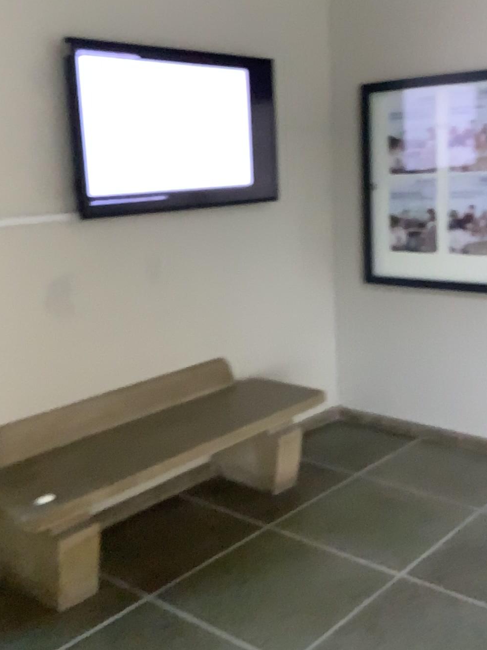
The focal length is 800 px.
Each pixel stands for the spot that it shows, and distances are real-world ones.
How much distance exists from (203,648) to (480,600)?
101 centimetres

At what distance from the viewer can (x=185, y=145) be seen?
3728 millimetres

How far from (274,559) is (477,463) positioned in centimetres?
137

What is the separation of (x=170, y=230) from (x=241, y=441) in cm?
106

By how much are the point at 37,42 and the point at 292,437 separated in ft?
6.88

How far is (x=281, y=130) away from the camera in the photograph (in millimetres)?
4308

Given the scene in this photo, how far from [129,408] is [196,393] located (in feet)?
1.25

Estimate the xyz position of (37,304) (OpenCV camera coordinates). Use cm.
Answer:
(-85, -8, 332)

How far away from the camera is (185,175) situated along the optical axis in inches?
148

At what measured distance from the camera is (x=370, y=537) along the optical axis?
340 cm

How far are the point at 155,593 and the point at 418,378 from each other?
2.08 metres

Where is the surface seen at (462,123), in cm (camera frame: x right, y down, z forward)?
(113, -104, 403)

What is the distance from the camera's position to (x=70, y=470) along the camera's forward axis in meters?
3.09

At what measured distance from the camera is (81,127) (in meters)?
3.30

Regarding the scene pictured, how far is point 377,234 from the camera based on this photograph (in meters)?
4.44

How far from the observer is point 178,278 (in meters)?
3.91

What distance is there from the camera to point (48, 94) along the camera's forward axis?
128 inches

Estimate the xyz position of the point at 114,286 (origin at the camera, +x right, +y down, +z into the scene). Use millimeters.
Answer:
(-578, -176, 3620)
